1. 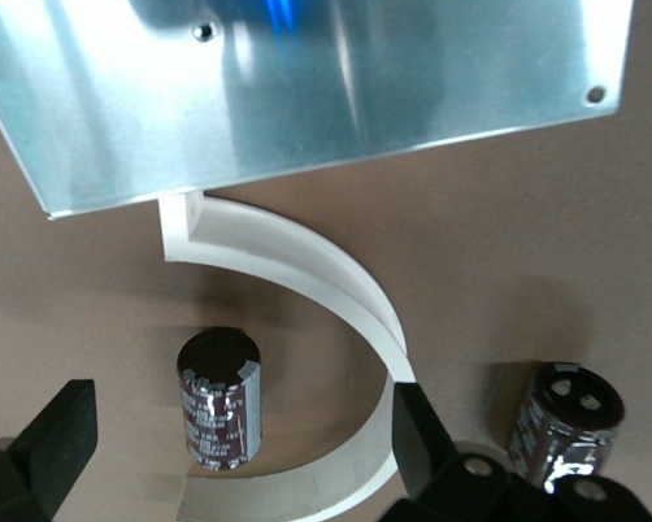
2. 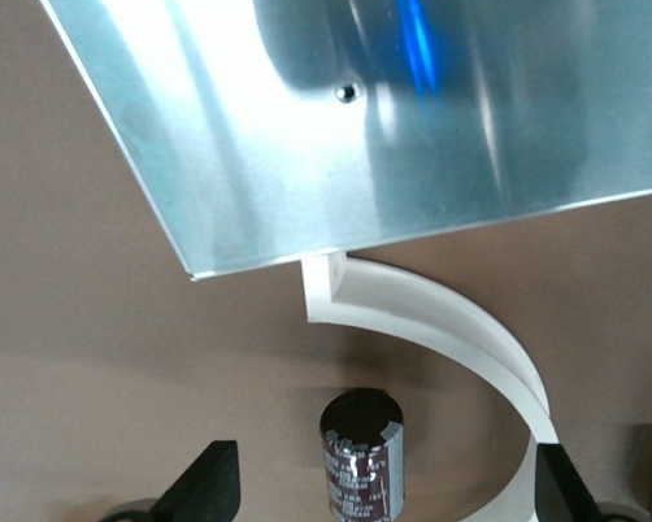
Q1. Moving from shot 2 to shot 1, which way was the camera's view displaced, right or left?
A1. Right

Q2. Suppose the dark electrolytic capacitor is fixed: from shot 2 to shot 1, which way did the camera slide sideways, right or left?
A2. Right

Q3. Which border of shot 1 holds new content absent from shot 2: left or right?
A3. Right

